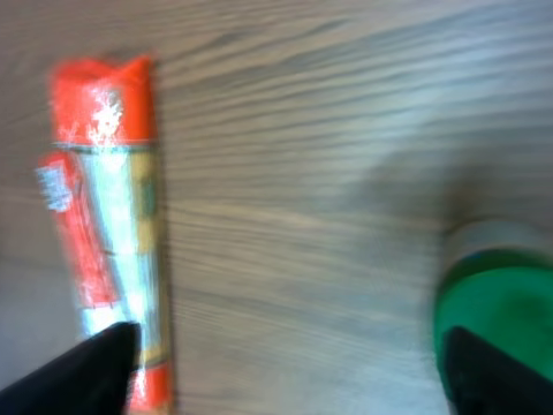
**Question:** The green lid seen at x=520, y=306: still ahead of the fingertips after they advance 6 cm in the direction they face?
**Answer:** No.

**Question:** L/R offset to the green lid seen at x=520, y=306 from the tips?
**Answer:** Right 8.6 cm.

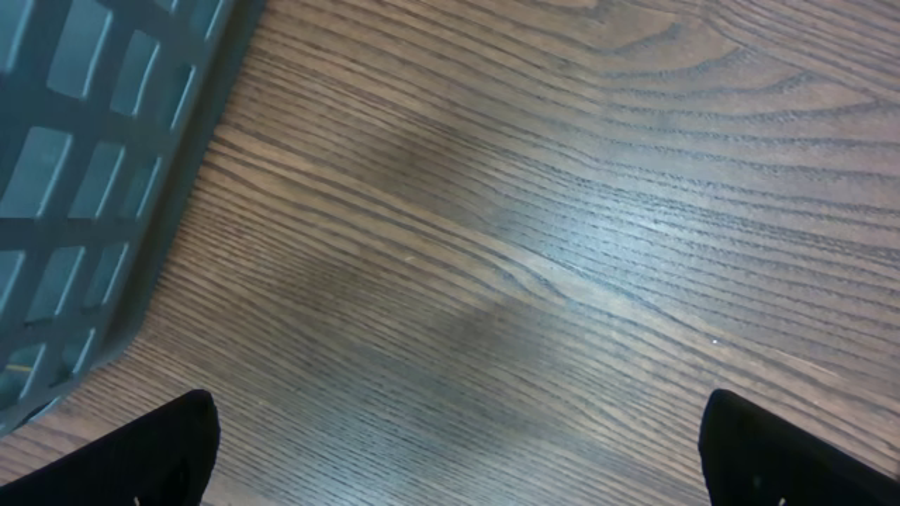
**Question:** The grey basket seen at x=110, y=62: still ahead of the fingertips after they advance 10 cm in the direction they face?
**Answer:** No.

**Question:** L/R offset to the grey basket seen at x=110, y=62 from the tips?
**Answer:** Left 10.0 cm.

